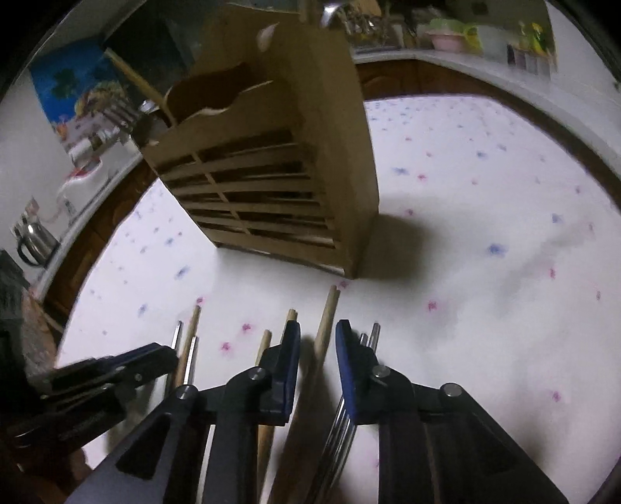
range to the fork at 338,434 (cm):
9
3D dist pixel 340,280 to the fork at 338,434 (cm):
9
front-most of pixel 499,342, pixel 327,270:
pixel 499,342
